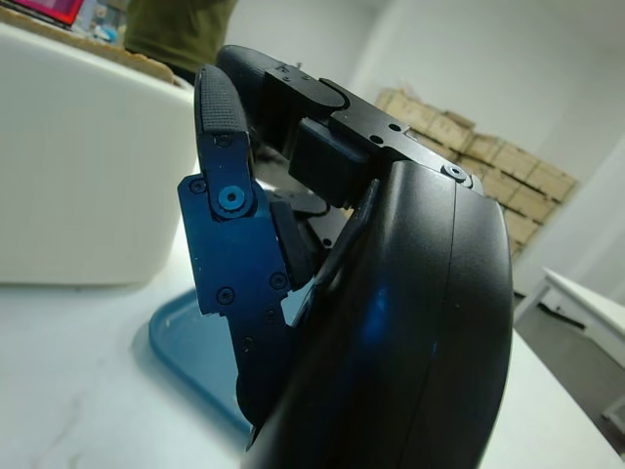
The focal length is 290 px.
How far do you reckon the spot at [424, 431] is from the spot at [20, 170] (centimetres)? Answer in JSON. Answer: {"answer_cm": 23.9}
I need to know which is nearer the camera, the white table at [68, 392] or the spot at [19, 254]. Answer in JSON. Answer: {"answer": "white table at [68, 392]"}
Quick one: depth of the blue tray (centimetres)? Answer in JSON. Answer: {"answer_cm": 22.2}
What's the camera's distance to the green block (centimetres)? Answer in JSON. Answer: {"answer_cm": null}
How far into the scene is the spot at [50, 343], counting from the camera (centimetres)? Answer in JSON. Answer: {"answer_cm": 18.7}
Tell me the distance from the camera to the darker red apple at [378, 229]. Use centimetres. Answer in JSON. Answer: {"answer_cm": null}
